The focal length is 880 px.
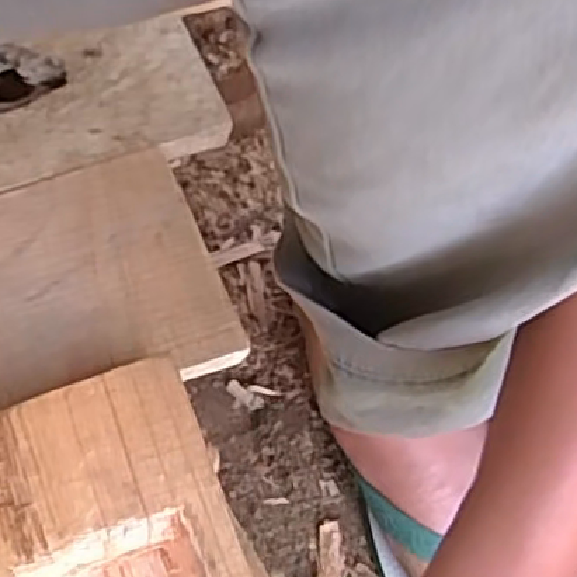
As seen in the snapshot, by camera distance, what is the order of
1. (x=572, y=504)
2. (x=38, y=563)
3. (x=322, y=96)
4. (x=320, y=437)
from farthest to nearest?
(x=320, y=437)
(x=38, y=563)
(x=572, y=504)
(x=322, y=96)

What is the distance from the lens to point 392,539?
49.6 centimetres

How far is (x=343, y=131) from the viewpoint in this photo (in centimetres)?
21.8

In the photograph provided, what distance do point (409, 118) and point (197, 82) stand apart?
0.37m

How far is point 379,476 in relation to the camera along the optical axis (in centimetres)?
48.6

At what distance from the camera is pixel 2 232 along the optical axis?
484mm

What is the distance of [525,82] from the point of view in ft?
0.60

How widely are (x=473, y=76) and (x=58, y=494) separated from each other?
0.29 m

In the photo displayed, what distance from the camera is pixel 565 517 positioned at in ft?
0.84

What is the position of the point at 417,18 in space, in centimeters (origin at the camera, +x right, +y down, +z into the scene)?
(2.4, -4.9, 17.6)

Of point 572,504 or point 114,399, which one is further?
point 114,399

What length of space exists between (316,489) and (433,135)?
35.8cm

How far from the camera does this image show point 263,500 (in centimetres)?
53.0

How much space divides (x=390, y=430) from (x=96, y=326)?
179 millimetres

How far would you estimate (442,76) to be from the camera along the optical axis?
7.33 inches

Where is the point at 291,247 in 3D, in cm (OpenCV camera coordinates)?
(0.1, -1.6, 39.9)

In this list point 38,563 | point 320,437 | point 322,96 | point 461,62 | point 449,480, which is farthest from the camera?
point 320,437

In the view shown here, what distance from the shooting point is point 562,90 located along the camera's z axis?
0.18 meters

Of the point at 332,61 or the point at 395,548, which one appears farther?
the point at 395,548

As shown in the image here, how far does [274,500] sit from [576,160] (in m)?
0.35

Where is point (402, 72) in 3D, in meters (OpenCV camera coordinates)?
(0.023, -0.042, 0.188)

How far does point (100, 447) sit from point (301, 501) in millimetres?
163

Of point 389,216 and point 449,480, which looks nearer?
point 389,216
